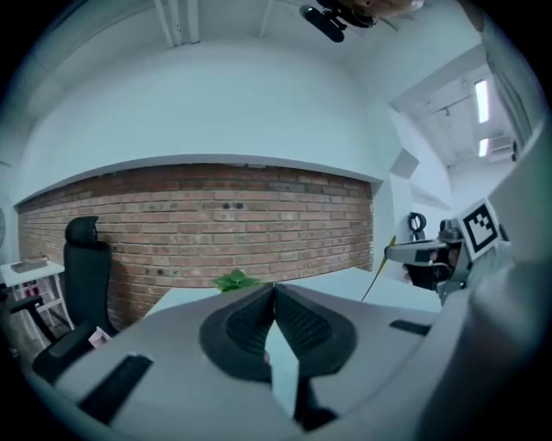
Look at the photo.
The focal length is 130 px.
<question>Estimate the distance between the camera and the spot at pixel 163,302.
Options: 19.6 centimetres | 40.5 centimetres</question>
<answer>40.5 centimetres</answer>
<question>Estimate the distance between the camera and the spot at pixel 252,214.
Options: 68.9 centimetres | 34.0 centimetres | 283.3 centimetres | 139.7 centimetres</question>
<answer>68.9 centimetres</answer>
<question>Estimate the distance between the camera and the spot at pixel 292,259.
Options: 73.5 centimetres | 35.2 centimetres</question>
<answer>73.5 centimetres</answer>
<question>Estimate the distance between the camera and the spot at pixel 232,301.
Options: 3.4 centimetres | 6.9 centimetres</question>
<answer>6.9 centimetres</answer>
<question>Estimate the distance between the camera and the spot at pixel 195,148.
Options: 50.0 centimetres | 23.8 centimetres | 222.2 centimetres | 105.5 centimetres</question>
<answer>50.0 centimetres</answer>
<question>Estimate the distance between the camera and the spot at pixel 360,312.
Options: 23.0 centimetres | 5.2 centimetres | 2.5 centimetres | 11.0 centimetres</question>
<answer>5.2 centimetres</answer>
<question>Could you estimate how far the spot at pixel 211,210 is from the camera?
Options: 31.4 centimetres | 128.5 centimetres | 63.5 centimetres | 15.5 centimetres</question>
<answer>63.5 centimetres</answer>
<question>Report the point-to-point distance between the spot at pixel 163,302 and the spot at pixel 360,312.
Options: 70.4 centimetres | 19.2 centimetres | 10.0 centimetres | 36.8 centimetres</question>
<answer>70.4 centimetres</answer>
